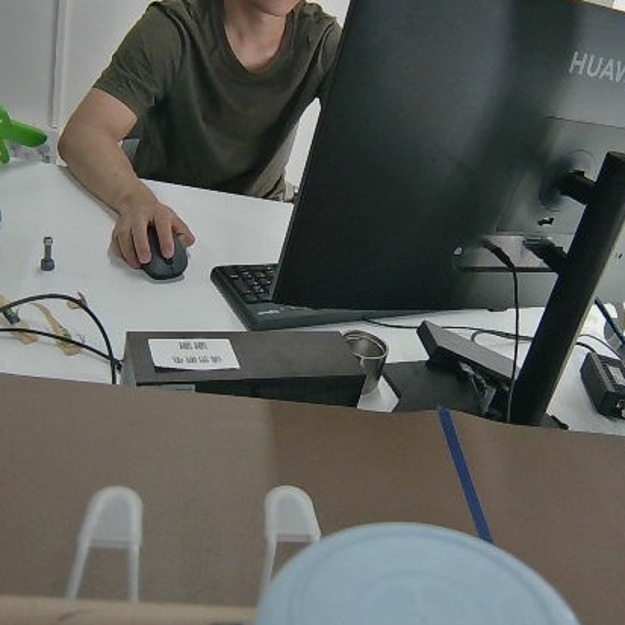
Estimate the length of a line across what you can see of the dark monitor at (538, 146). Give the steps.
Actual size ~ 31.5 cm
Edge pixels: (495, 308), (578, 0)
Size in the image = sqrt((578 - 495)**2 + (308 - 0)**2) = 319 px
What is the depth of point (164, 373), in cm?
63.2
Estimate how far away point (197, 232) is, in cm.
104.9
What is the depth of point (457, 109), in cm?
59.4
